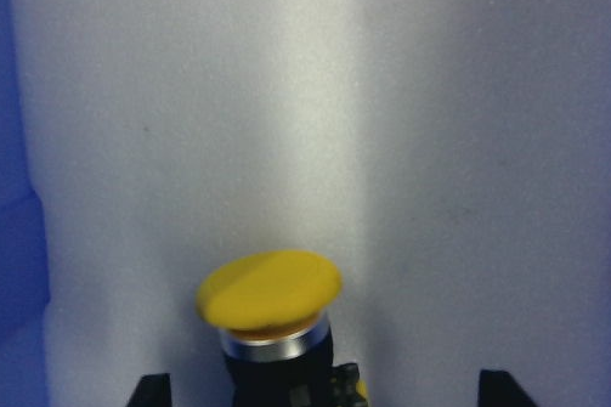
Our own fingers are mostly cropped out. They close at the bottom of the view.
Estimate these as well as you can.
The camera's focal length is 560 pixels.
**What vertical correction in the tool frame aligns the tool tip with the yellow button at column 269, row 290? Roughly is fine. Reply in plain English.**
In the eye-in-hand camera, the up/down gap between the gripper's aim and the yellow button at column 269, row 290 is 33 mm up.

**how far left-right is the yellow button at column 269, row 290 relative to the hand
Roughly is fine. Reply in plain English.**
The left/right displacement of the yellow button at column 269, row 290 relative to the tool tip is 15 mm left.

**What's the depth to the yellow button at column 269, row 290? Roughly is fine. Reply in plain English.**
From the viewpoint of this photo, the yellow button at column 269, row 290 is 145 mm away.

